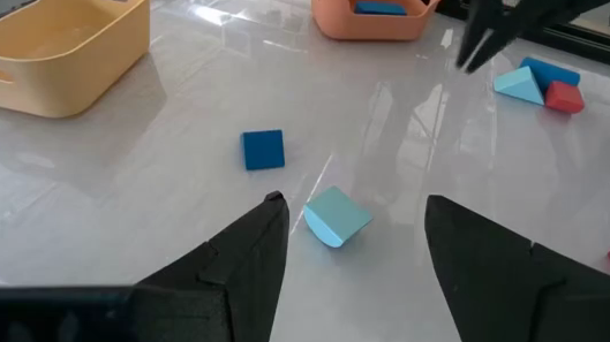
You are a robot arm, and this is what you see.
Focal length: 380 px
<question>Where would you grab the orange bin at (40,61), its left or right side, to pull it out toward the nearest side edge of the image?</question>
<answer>Left</answer>
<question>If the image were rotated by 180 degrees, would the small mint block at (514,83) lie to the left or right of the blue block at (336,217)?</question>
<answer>Left</answer>
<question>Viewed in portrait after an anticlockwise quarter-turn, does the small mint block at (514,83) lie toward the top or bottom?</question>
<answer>Top</answer>
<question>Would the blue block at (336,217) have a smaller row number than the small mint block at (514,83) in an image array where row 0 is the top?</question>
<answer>No</answer>
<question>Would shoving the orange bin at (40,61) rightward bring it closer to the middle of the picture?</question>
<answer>Yes</answer>
